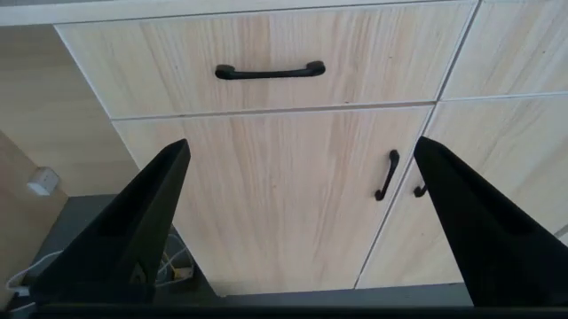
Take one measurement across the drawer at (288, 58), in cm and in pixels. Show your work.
Physical size ~ 47.5 cm
Edge pixels: (83, 71), (455, 49)
Apparent size = sqrt((455 - 83)**2 + (71 - 49)**2) = 373 px
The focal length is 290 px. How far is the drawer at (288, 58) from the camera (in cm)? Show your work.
Depth = focal length * physical size / apparent size = 290 * 47.5 / 373 = 36.9 cm
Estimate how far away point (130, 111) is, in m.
0.400
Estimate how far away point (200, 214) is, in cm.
61.9
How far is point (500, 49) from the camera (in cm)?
40.2
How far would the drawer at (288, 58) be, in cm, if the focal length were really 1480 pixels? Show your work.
Depth = focal length * physical size / apparent size = 1480 * 47.5 / 373 = 188.5 cm
